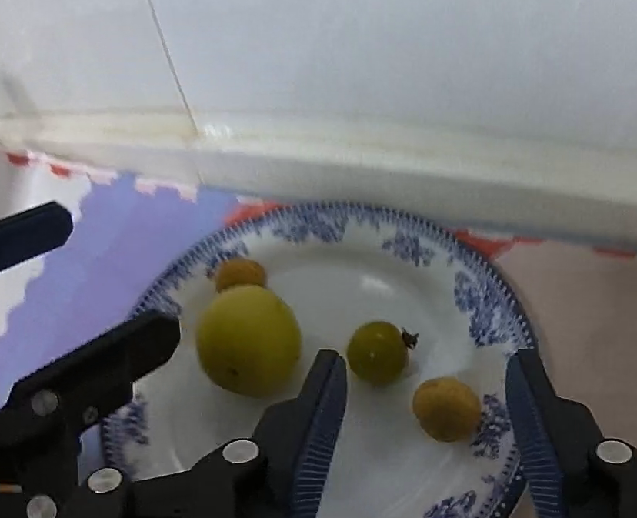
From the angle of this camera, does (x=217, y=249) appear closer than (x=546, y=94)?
No

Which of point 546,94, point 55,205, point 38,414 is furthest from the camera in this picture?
point 546,94

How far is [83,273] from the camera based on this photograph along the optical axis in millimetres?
310

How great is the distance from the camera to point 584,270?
21.7cm

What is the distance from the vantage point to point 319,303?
249 mm

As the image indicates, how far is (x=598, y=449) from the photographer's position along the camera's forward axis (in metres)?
0.069

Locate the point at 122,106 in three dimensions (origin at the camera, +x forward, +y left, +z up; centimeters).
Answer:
(32.2, 15.2, 10.9)

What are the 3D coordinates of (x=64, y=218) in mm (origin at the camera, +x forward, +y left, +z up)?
(166, 101, 14)

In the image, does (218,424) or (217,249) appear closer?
(218,424)

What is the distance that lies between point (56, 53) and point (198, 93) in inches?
5.65

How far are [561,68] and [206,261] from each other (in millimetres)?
216

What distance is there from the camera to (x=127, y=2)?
24.3cm

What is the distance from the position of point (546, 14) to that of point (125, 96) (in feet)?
0.922

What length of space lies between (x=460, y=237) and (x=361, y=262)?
0.181ft

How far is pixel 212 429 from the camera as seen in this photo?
217mm

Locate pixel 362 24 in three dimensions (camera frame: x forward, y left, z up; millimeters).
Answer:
(202, -17, 109)

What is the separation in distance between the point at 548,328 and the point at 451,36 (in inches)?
5.74

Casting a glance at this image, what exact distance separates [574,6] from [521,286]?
13.8cm

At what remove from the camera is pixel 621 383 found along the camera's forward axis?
0.182m

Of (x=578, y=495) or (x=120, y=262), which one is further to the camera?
(x=120, y=262)

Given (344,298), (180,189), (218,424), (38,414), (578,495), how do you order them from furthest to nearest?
1. (180,189)
2. (344,298)
3. (218,424)
4. (38,414)
5. (578,495)

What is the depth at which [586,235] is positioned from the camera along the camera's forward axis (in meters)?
0.223

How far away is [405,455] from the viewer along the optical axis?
189 millimetres
